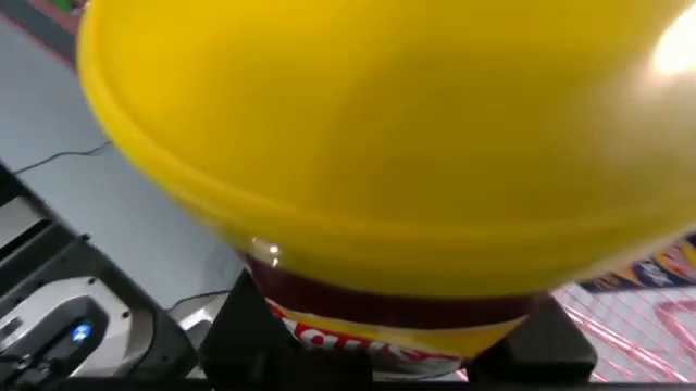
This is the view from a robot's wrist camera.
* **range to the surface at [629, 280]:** 44 centimeters.
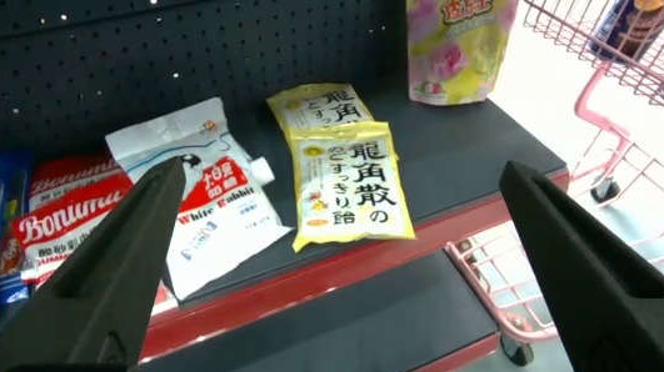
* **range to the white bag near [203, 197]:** 44 centimeters.
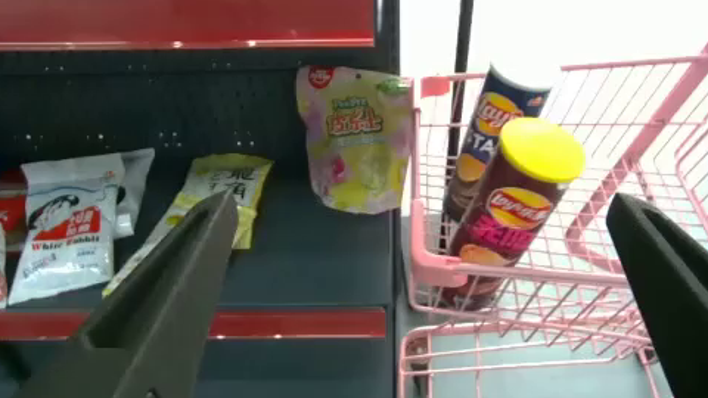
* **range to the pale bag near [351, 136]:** 68 centimeters.
